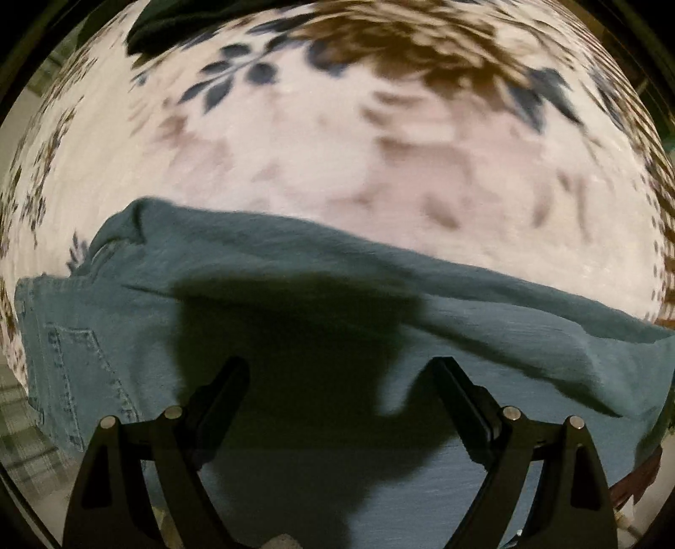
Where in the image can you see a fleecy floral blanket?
(321,161)

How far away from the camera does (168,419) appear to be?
0.060 meters

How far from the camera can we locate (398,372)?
11.5 cm

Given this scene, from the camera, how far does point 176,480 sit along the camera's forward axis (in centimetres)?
3.7

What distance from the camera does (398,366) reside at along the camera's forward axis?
0.378 feet

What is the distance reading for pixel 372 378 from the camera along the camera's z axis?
11.6 centimetres
